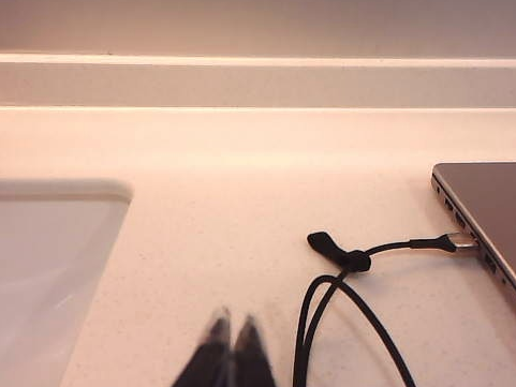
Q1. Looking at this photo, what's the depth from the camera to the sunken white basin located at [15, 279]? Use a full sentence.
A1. The sunken white basin located at [15, 279] lies at roughly 28.2cm from the camera.

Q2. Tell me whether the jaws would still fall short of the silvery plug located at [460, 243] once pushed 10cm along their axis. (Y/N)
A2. Y

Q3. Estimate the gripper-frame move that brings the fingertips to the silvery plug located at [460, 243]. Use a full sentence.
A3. Measured from the fingertips in the gripper frame, the silvery plug located at [460, 243] lies 11.7cm right, 12.1cm down and 16.7cm forward.

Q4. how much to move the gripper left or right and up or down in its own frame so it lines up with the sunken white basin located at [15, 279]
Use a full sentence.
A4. The in-plane displacement from the gripper axis to the sunken white basin located at [15, 279] amounts to 14.5cm left and 12.7cm down.

